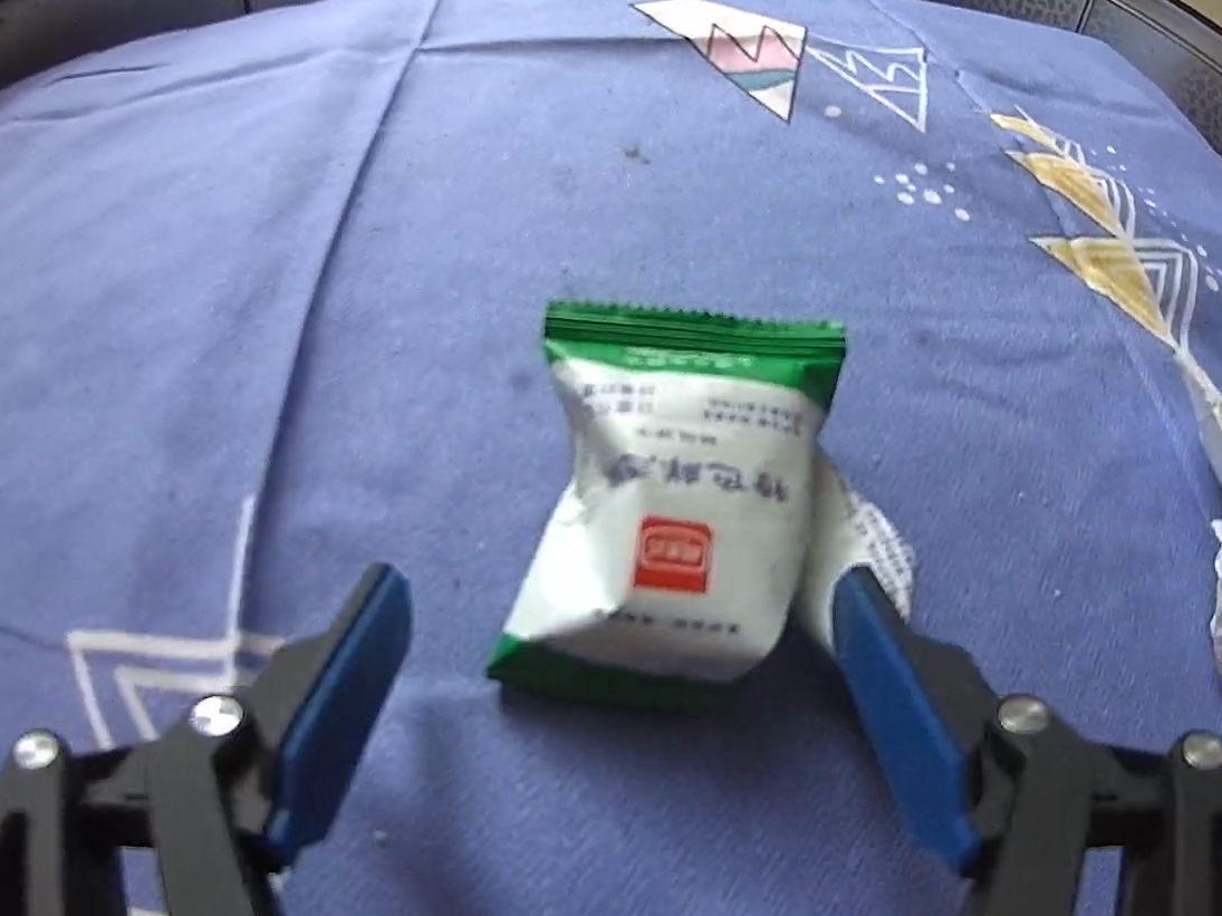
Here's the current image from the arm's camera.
Would you mind estimating how wide the red square label is? Measure in millimetres. Answer: I'd put it at 12 mm.
Taking depth into account, what's the distance between the blue cloth at (184,329) and the red square label at (672,558)? Measure in millimetres. Answer: Best guess: 152 mm.
